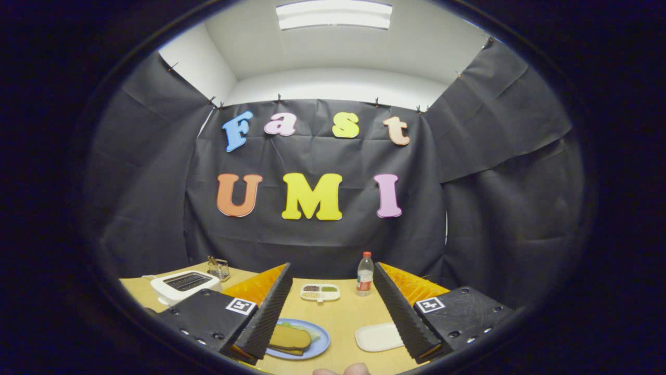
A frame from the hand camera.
Is the camera closer to the surface at (274, 152) than to the surface at (335, 85)? Answer yes or no.
Answer:
yes
Is the camera closer to the surface at (259, 86) than to the surface at (438, 172)? Answer yes or no.
Answer:
no
how far away is the surface at (244, 220) from the camera in this shot
Measure in cm. Reply in plain English.
Answer:
Seen from the camera, the surface at (244, 220) lies at a depth of 88.6cm.
How far away from the viewer does the surface at (464, 112) sit? Measure in cm. Reply in plain English.
Answer:
The distance from the camera to the surface at (464, 112) is 69.6cm.
depth from camera for the surface at (373, 214)
Measure in cm. Reply in plain English.
Answer:
In camera coordinates, the surface at (373, 214) has a depth of 98.2cm.
Find the distance between the surface at (438, 172) and the surface at (373, 214). Measure in cm. Reply in plain English.
Answer:
The straight-line distance between the surface at (438, 172) and the surface at (373, 214) is 57.9cm.
